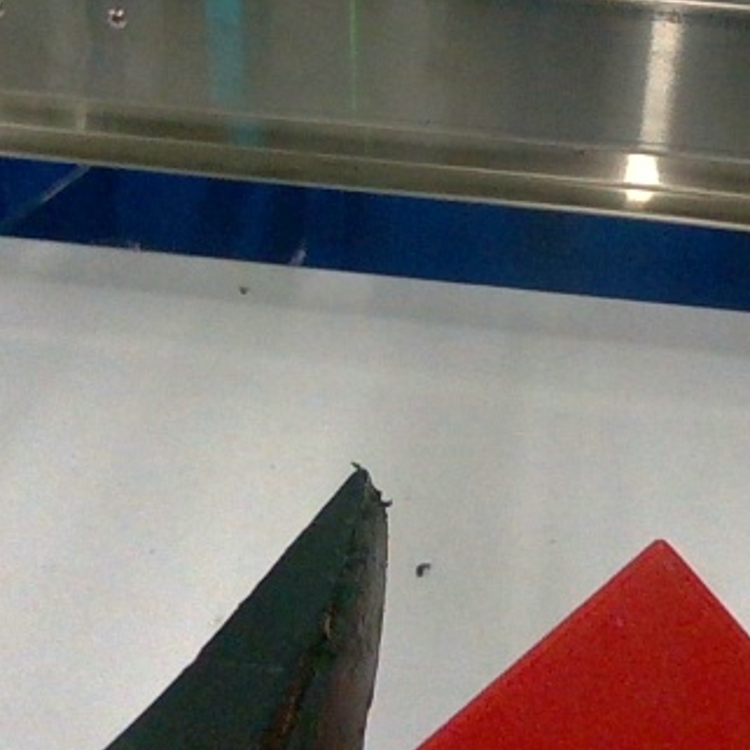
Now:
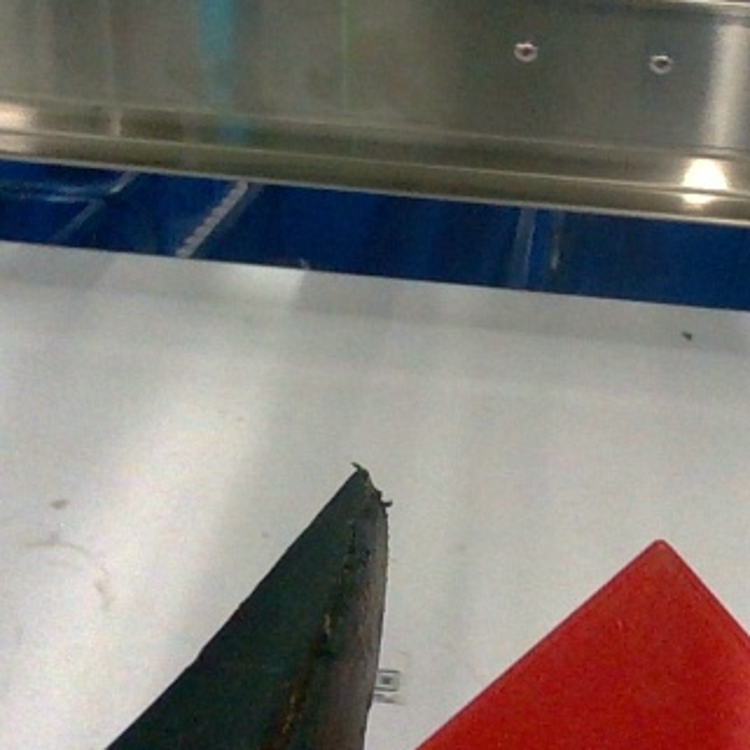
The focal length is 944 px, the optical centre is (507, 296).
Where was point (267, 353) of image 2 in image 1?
out of view
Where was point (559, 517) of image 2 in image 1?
[16, 454]
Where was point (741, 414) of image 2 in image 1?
[251, 365]
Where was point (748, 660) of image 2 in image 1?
on the gripper
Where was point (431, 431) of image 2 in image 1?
out of view
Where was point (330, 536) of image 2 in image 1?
on the gripper
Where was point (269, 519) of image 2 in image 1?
out of view
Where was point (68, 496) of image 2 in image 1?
out of view
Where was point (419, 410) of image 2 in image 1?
out of view
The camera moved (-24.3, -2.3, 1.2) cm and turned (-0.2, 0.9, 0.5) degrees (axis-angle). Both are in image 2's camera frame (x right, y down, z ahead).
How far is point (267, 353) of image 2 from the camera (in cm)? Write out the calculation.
Match in image 1: out of view, so can't triangulate
Depth by eye ≈ 46.4 cm
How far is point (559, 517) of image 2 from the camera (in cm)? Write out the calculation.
Match in image 1: (16, 454)
Lens distortion: small
Without the rotation = (16, 454) rotated by (0.2, -0.9, -0.5) degrees = (-1, 456)
Parallax in x = -1 - 559 = -560 px
Pixels from centre = -1 - 507 = -508 px
Depth = (focal length * move right - pixels from centre * move ahead) / parallax = (944 * (-24.3) - (-508) * 1.2) / (-560) = (-22939.2 - (-609.6)) / (-560) = -22329.6 / (-560) = 39.9 cm
